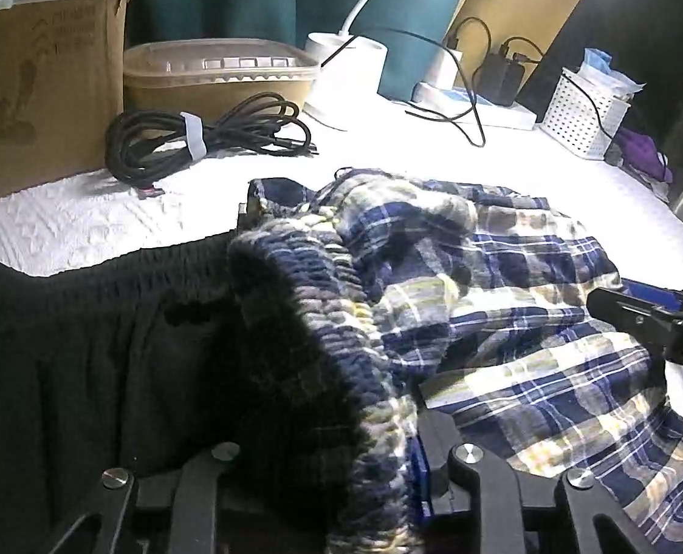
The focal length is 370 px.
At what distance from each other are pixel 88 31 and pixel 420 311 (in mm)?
225

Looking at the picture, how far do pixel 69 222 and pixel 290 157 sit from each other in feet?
0.525

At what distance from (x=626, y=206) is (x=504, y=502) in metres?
0.503

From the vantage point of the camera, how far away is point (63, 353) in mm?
108

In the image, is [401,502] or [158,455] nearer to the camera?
[401,502]

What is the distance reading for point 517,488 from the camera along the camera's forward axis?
0.208 ft

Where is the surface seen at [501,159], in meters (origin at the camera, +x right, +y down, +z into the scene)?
(0.173, -0.129, 0.364)

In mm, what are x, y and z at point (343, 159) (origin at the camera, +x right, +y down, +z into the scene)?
(1, -92, 280)

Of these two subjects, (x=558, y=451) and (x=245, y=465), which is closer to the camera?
(x=245, y=465)

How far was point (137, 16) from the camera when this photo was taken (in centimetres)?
25.8

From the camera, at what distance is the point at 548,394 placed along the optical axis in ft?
0.414

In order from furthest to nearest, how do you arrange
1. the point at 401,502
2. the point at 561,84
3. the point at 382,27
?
the point at 561,84 > the point at 382,27 > the point at 401,502

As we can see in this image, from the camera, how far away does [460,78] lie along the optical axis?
0.431 m

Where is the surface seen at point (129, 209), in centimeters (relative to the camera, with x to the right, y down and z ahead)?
(-12.4, -4.0, 19.0)

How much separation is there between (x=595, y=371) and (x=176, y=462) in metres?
0.177

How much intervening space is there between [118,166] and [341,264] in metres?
0.183

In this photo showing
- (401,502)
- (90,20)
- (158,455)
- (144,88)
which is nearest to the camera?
(401,502)

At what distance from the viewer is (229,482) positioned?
0.073 metres

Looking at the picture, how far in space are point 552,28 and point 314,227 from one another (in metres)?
0.534

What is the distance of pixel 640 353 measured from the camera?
157 millimetres

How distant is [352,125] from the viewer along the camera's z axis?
31.9cm

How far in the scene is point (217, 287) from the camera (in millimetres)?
140

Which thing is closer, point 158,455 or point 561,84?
point 158,455
